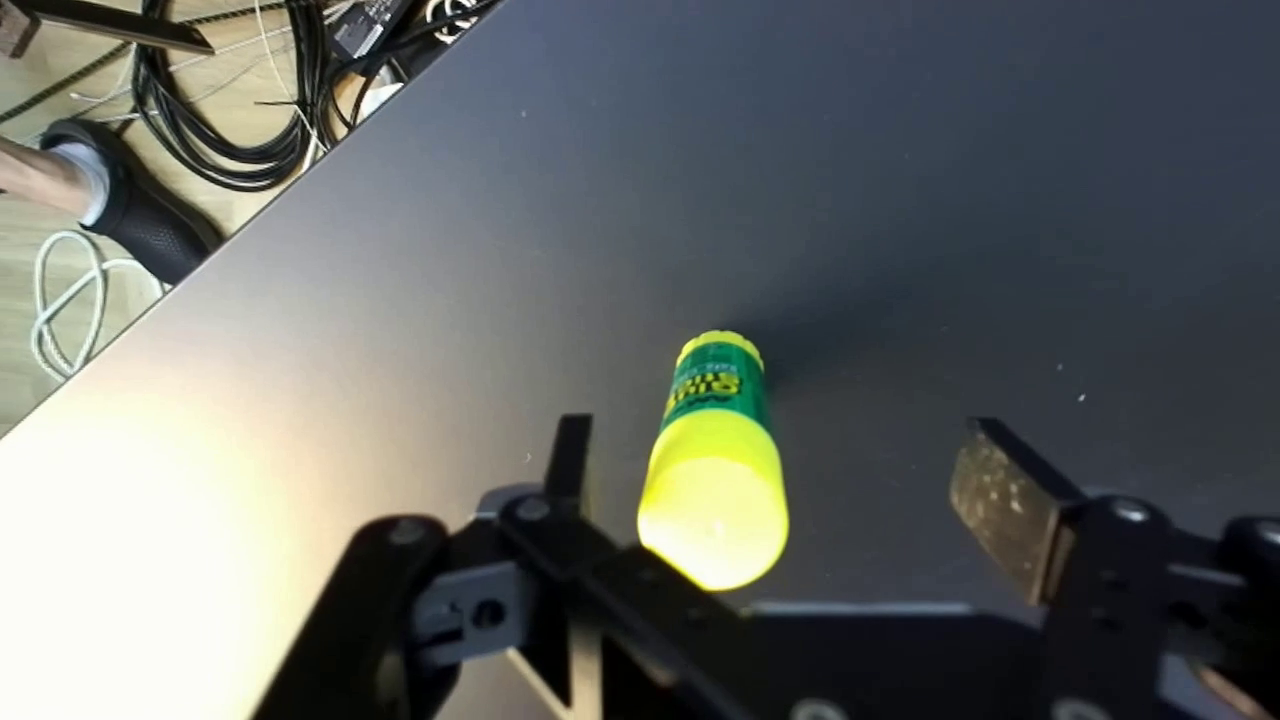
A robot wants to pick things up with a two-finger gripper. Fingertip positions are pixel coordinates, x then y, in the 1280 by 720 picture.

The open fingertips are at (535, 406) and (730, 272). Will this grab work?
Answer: No

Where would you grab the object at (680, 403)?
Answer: [[669, 562], [794, 354]]

